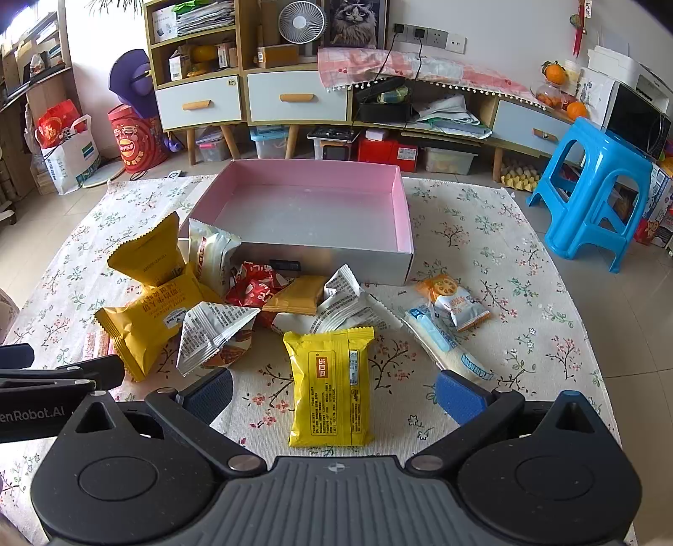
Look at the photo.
Query: Pick the farther one: pixel x=337, y=218 or pixel x=255, y=403.
Result: Pixel x=337, y=218
Query: Can you tell how far pixel x=456, y=95 is from the camera?
Result: Around 93.7 centimeters
Query: What distance separates pixel x=369, y=169 from the camera?
Result: Around 42.2 centimeters
